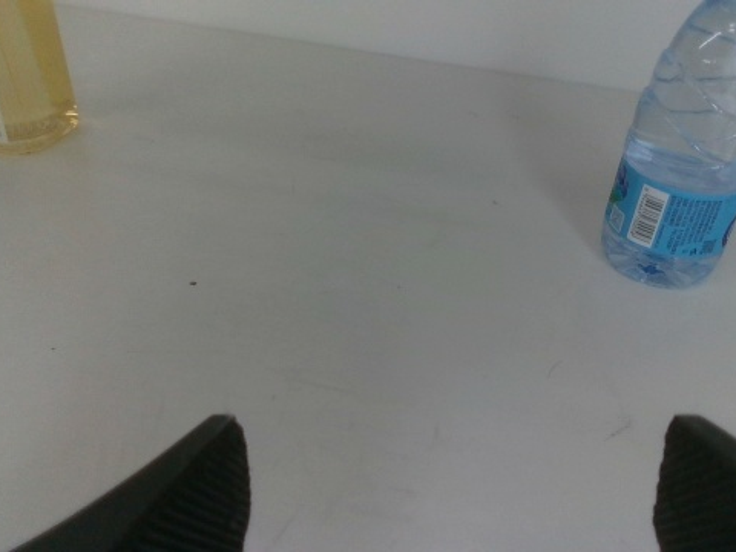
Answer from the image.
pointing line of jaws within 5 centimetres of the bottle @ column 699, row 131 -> no
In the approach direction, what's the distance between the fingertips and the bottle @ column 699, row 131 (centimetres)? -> 22.7 centimetres
